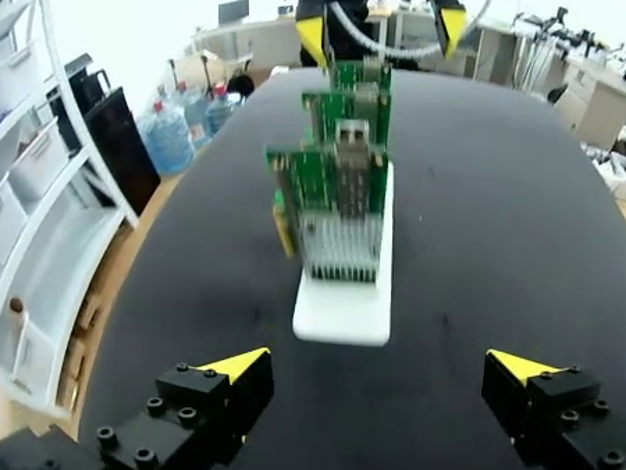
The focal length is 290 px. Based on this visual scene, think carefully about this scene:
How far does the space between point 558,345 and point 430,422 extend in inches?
5.60

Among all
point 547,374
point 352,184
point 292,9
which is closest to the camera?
point 547,374

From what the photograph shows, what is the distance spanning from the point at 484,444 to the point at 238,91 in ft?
7.47

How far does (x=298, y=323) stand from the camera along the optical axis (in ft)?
0.78

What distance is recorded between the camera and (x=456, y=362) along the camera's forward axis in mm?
197

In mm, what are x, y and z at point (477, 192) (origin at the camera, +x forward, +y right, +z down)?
(316, 200, -55)

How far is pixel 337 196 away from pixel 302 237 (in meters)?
0.04

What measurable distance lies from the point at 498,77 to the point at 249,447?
122.42 inches

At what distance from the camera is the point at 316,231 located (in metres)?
0.18

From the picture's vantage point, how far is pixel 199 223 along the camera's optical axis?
13.26 inches

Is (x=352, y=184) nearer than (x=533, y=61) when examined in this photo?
Yes

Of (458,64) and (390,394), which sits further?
(458,64)

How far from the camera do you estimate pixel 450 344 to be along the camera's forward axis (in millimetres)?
208

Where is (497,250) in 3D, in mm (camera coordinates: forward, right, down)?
(259, 189, 16)

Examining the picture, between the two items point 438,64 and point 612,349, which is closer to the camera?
point 612,349

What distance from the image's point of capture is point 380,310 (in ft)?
0.77

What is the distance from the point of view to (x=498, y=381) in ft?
0.24

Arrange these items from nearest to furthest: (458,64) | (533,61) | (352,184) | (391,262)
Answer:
1. (352,184)
2. (391,262)
3. (533,61)
4. (458,64)

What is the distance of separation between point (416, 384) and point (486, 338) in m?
0.07

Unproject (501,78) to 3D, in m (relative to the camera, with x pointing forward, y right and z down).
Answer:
(2.085, 1.704, -1.561)

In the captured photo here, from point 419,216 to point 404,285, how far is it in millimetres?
91

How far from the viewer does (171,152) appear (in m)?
1.68

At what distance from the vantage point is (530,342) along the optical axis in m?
0.19
